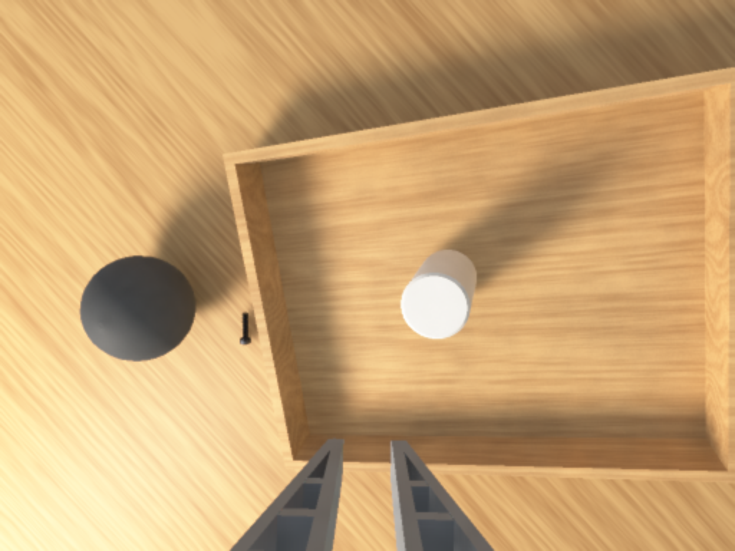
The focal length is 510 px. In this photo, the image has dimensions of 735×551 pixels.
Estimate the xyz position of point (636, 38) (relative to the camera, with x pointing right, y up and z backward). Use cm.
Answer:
(13.1, 11.5, -24.6)

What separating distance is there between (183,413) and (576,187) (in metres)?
0.308

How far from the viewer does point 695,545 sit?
300 mm

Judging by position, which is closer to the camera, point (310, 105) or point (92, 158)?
point (310, 105)

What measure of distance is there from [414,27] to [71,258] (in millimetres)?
286

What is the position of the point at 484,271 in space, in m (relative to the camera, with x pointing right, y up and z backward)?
(0.067, 0.002, -0.290)

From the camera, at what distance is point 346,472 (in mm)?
351

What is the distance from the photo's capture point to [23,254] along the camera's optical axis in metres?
0.378

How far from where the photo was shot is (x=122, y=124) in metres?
0.330

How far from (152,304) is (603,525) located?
0.303 m

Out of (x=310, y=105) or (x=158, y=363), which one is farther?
(x=158, y=363)

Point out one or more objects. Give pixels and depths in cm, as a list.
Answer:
- tray (557,294): 28.2 cm
- cylinder (439,294): 23.9 cm
- ball (138,309): 29.0 cm
- bolt (244,330): 33.8 cm

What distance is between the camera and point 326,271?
31.5 cm

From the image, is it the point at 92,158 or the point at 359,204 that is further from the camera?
the point at 92,158

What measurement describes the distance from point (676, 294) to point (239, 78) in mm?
274

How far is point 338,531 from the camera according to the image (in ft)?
1.198

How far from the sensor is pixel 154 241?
1.135 feet

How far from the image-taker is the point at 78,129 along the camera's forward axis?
1.116ft
